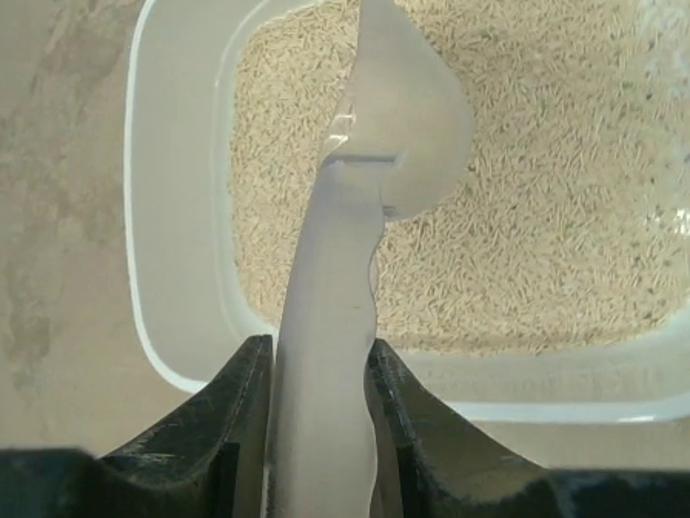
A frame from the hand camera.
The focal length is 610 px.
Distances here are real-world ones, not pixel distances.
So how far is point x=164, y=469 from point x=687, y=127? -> Estimated: 30.4 cm.
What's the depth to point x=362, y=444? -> 12.7 cm or so.
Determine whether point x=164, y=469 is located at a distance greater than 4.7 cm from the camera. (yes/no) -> yes
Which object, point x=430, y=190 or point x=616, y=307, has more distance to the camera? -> Point x=616, y=307 is further.
